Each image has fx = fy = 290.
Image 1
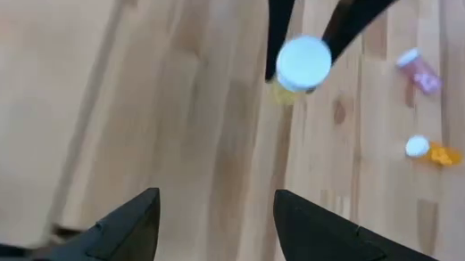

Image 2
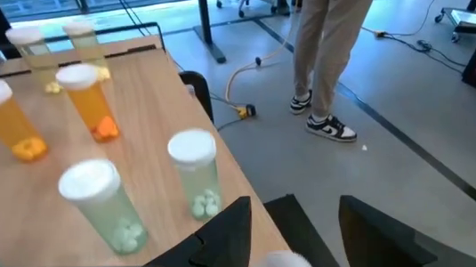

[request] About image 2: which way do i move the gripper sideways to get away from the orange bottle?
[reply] Right
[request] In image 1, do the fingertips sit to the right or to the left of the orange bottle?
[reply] Left
